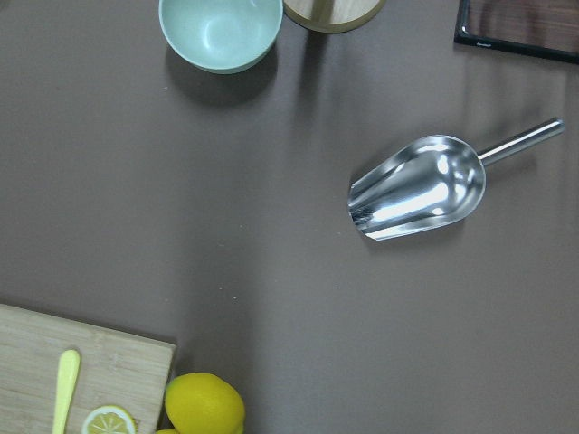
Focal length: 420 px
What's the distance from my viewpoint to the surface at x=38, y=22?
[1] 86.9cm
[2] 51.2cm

[2] 51.2cm

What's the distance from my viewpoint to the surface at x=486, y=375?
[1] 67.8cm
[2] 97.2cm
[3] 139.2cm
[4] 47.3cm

[4] 47.3cm

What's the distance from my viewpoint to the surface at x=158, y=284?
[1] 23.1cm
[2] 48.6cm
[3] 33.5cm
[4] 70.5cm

[2] 48.6cm

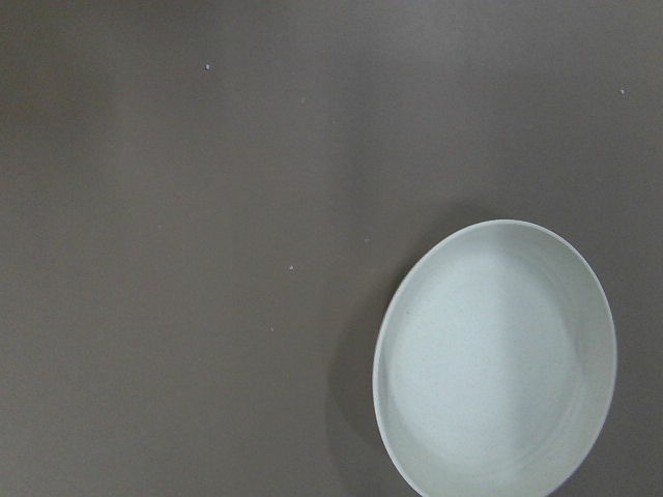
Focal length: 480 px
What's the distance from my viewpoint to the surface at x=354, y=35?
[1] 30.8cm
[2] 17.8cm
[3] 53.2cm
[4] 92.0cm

[1] 30.8cm

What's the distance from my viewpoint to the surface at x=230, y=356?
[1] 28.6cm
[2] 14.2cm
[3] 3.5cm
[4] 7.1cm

[1] 28.6cm

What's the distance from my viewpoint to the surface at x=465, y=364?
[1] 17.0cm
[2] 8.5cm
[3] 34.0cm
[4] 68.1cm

[3] 34.0cm

